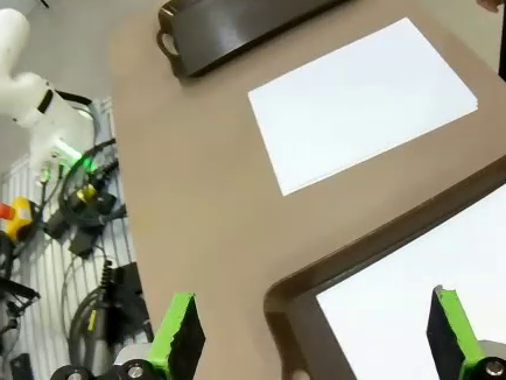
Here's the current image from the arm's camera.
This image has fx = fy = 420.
1. How much distance separates the camera from the white sheet at pixel <384, 90>?
24.1 inches.
2. how big is the white sheet at pixel <384, 90> lengthwise
11.8 inches.
